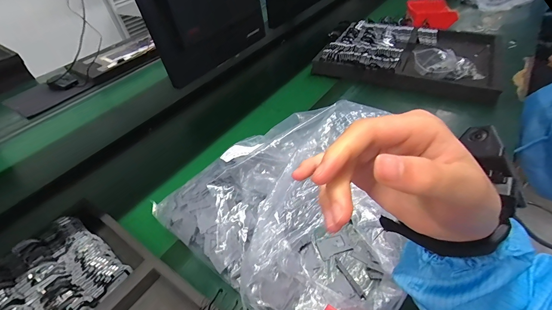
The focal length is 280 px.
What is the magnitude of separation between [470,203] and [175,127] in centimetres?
82.5

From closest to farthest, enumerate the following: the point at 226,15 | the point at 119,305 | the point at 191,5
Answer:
the point at 119,305
the point at 191,5
the point at 226,15

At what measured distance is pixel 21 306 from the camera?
354 millimetres

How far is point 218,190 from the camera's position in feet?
1.303

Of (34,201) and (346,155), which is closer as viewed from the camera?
(346,155)

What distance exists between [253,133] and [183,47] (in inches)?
10.27

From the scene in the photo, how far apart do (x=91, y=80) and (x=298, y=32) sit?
79.0 cm

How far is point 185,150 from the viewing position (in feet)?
2.859

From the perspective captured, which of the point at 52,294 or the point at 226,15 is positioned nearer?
the point at 52,294

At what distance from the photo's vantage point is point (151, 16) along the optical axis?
0.605 meters

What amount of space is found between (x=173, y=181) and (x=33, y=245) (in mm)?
388

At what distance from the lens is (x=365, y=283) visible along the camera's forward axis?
1.218 feet

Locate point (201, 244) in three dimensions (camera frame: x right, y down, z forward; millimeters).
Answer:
(-106, 128, 400)

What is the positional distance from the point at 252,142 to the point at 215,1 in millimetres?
431

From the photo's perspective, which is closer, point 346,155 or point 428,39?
point 346,155

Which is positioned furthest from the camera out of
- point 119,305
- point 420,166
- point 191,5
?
point 191,5

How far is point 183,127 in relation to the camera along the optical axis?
844mm

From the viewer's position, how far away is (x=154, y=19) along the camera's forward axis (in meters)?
0.608

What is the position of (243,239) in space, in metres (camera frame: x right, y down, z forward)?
(-0.043, 0.113, 0.372)

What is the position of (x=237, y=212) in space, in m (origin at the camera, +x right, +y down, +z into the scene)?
(-0.053, 0.080, 0.388)

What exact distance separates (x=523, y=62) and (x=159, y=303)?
3.398 feet

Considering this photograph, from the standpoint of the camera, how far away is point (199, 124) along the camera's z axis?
2.733 feet

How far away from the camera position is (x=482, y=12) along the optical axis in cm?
101.5
